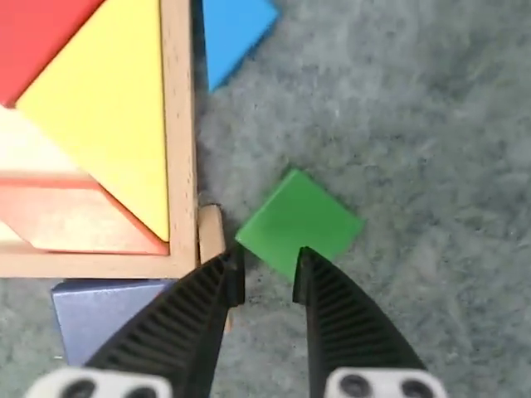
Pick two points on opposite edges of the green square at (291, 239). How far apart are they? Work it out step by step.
Real size: about 3.5 cm
Edge pixels: (270, 266), (329, 195)
Size in the image = sqrt((329 - 270)^2 + (266 - 195)^2) = 92 px
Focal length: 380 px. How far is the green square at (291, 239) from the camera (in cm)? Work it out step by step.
Depth = focal length * real size / size in the image = 380 * 3.5 / 92 = 14.5 cm
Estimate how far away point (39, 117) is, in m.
0.128
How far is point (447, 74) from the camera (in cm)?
13.4
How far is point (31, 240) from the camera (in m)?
0.141
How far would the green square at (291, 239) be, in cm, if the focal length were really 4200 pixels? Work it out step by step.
Depth = focal length * real size / size in the image = 4200 * 3.5 / 92 = 159.8 cm
